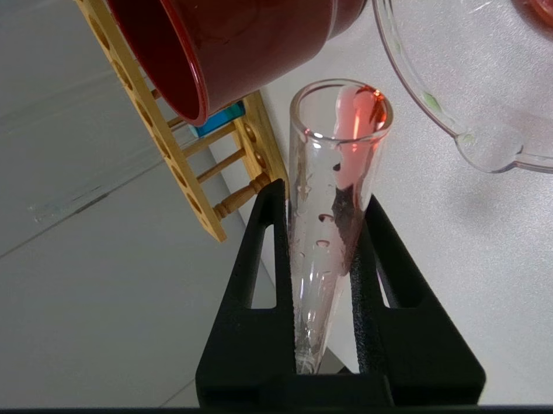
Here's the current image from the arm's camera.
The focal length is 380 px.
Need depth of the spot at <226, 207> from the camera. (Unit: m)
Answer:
0.348 m
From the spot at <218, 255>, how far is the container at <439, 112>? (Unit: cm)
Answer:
57.3 cm
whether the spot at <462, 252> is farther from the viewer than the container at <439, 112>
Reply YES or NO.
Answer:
YES
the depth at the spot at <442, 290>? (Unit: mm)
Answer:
248 mm
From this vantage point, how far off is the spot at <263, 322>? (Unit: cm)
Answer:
7.9 cm
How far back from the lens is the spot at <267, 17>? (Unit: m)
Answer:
0.133 m
